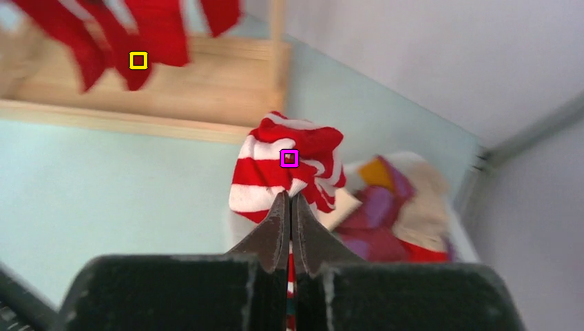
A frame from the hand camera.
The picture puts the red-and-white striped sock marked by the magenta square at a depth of 141 millimetres.
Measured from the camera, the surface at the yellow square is 446 millimetres away.
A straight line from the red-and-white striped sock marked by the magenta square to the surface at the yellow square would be 415 millimetres long.
